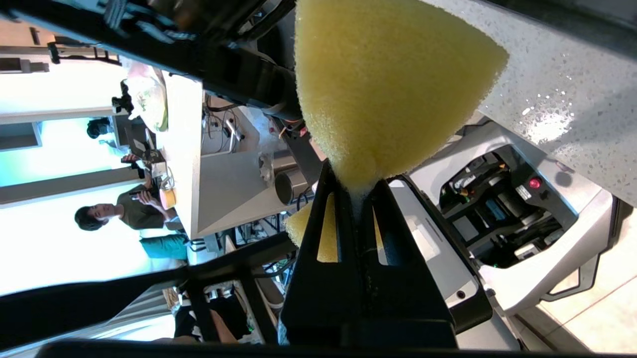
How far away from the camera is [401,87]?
0.091 meters

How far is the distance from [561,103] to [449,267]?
0.752 feet

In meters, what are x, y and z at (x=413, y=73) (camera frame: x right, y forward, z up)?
(0.026, 0.090, 0.030)

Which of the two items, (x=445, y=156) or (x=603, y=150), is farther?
(x=445, y=156)

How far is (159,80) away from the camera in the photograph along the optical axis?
55.86 inches

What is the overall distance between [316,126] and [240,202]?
1.838 m

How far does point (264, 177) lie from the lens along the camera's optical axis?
206.8 cm

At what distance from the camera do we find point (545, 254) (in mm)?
887

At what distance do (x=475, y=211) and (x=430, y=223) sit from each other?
61.2 centimetres

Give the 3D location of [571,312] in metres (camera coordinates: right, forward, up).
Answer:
(0.845, 1.063, -0.443)

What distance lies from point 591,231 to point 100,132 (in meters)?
5.417

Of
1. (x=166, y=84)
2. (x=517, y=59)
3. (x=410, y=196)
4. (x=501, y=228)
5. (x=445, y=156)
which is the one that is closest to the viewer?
(x=517, y=59)

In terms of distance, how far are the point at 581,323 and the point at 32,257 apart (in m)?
4.703

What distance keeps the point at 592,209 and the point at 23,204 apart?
469.0 centimetres

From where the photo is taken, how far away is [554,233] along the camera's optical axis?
3.161 ft

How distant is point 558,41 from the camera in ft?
0.951

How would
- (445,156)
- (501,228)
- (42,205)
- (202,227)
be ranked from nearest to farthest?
(501,228) < (445,156) < (202,227) < (42,205)

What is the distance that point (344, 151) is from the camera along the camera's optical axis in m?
0.103

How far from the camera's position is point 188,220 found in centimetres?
160.0

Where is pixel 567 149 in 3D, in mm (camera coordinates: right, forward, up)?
(239, 306, 29)

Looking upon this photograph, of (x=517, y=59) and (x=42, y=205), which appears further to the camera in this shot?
(x=42, y=205)

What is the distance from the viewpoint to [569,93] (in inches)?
11.55

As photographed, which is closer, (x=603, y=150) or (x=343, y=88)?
(x=343, y=88)
